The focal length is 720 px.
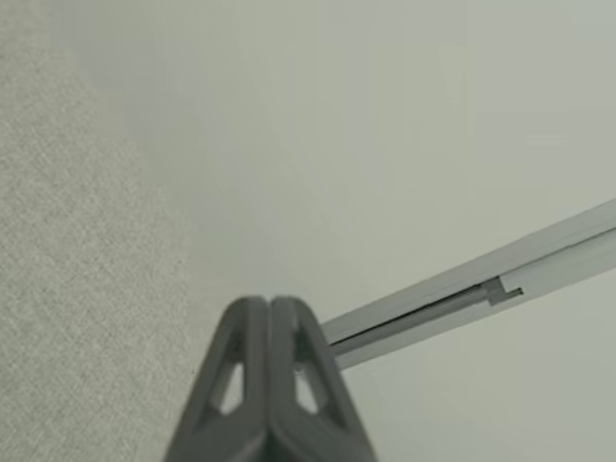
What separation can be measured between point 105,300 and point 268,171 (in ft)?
1.422

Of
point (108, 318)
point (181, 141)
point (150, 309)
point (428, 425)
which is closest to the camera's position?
point (108, 318)

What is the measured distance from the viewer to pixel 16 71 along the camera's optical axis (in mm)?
321

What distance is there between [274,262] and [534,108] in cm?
29.5

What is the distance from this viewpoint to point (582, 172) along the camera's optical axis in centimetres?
68.4

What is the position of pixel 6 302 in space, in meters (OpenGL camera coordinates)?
(-0.105, -0.025, -0.245)

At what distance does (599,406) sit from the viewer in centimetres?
76.8

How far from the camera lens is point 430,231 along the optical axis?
72.3 centimetres

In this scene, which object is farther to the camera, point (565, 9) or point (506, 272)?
point (506, 272)

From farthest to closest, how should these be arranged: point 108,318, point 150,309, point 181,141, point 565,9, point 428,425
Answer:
point 428,425 > point 181,141 > point 565,9 > point 150,309 > point 108,318

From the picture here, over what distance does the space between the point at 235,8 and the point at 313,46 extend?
7.9 cm

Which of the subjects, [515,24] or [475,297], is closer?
[515,24]

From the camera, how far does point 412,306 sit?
758 mm

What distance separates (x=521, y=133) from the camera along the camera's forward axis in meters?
0.677

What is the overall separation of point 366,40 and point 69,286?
453 millimetres

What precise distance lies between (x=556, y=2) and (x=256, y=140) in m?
0.295

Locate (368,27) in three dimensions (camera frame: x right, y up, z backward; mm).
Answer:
(54, 182, -659)

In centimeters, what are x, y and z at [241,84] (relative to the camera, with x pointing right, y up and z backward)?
(-6.3, 13.8, -69.1)

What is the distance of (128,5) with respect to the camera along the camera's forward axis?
0.677 m

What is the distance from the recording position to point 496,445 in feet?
2.642

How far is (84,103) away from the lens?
36.2 centimetres

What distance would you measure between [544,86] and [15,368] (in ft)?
1.820

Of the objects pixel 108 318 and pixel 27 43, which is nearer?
pixel 108 318
